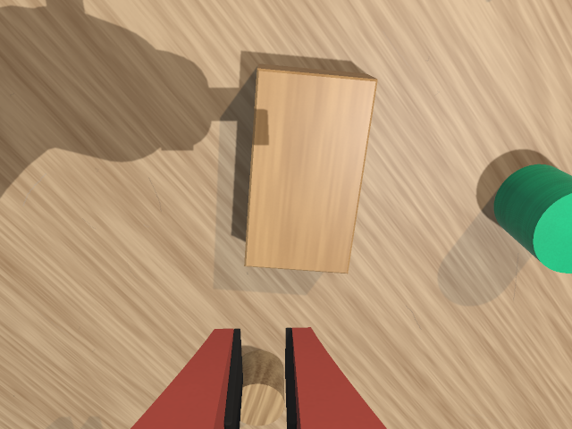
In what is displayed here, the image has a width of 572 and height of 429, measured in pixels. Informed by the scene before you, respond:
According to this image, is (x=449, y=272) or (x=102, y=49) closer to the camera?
(x=102, y=49)

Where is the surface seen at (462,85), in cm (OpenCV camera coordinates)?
(8.5, -6.2, 23.2)

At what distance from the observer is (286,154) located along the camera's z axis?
0.214 meters

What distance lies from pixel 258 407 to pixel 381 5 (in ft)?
0.707

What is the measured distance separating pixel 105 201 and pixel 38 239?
0.144 ft

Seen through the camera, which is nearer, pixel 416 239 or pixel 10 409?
pixel 416 239

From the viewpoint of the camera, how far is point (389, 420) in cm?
30.8

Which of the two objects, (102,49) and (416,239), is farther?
(416,239)

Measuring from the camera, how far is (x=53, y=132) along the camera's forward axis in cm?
23.7

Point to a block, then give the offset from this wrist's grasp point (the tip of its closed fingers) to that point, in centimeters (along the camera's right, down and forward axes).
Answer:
(307, 166), offset (1.5, -5.3, 10.7)

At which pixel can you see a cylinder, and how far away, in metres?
(262, 388), 0.260 metres

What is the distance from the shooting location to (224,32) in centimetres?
22.1

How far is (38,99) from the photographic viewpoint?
0.231 m

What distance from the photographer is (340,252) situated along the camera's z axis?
23.2 centimetres

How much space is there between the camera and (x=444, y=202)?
25.4 centimetres

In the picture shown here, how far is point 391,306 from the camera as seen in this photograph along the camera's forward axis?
0.907ft

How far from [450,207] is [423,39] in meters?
0.087

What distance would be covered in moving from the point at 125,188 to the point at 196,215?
39mm

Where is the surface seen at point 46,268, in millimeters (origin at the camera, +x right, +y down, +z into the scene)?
(-132, 30, 264)
